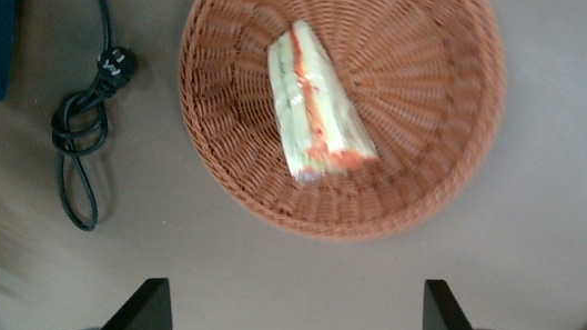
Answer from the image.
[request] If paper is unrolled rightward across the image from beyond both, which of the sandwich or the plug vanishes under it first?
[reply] The plug.
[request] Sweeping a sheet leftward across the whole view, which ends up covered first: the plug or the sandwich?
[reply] The sandwich.
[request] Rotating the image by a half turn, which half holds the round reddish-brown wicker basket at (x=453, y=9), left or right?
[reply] Left.
